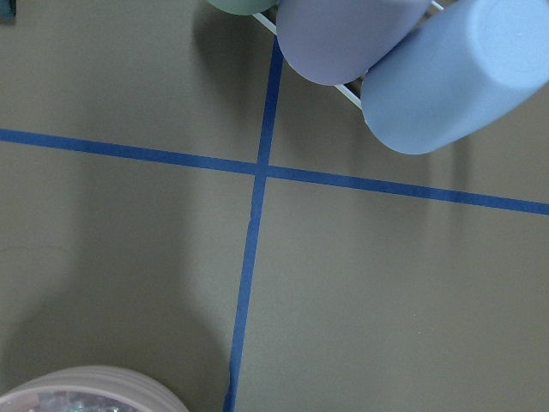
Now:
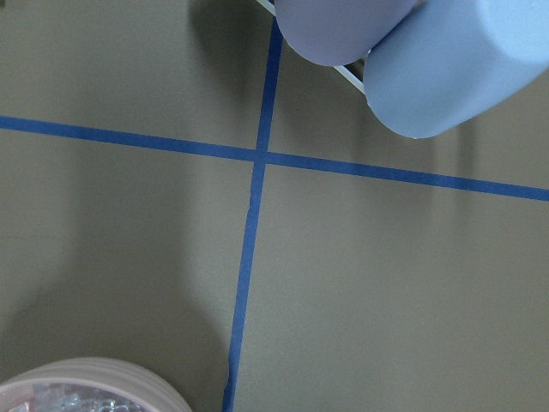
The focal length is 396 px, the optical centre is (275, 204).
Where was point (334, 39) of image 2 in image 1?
[332, 61]
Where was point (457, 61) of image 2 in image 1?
[449, 85]
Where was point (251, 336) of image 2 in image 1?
[252, 344]
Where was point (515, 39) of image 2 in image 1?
[504, 67]
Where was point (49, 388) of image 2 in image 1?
[54, 396]
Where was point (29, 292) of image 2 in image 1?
[35, 301]
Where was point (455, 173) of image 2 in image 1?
[450, 187]
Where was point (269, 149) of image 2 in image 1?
[270, 163]
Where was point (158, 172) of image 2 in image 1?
[162, 185]
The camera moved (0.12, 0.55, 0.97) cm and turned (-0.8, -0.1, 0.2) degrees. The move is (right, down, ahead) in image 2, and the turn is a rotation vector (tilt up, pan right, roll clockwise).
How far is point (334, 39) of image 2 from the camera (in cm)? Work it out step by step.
Same point in image 1: (332, 61)
Lens distortion: small
With the camera's turn undone = (332, 61) rotated by (0.8, 0.1, -0.2) degrees = (332, 54)
Disparity in y = 54 − 39 = 15 px
Pixels from centre = 54 − 204 = -150 px
Depth = (focal length × move down − pixels from centre × move ahead) / disparity = (396 × 0.55 − (-150) × 0.97) / 15 = (217.8 − (-145.5)) / 15 = 363.3 / 15 = 24.2 cm
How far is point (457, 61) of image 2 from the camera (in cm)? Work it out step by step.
Same point in image 1: (449, 85)
Lens distortion: small
With the camera's turn undone = (449, 85) rotated by (0.8, 0.1, -0.2) degrees = (450, 78)
Disparity in y = 78 − 61 = 17 px
Pixels from centre = 78 − 204 = -126 px
Depth = (focal length × move down − pixels from centre × move ahead) / disparity = (396 × 0.55 − (-126) × 0.97) / 17 = (217.8 − (-122.22)) / 17 = 340.02 / 17 = 20.0 cm
